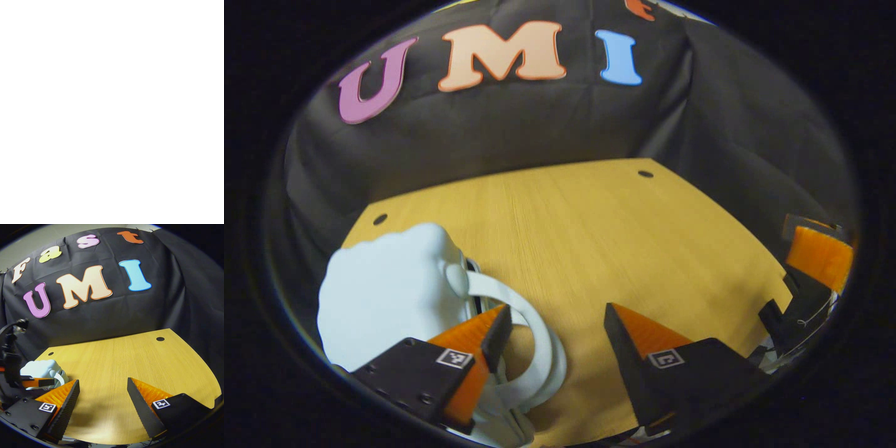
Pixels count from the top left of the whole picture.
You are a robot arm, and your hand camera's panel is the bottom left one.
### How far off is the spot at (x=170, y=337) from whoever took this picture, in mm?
Its depth is about 645 millimeters.

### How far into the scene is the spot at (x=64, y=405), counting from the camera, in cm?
Depth: 6.9 centimeters.

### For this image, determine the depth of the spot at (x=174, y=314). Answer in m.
It's 0.751 meters away.

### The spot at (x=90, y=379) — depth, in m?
The camera is 0.420 meters from the spot at (x=90, y=379).

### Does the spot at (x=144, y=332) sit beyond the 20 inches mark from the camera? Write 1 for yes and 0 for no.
1

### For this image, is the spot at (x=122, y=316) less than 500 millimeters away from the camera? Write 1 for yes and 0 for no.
0

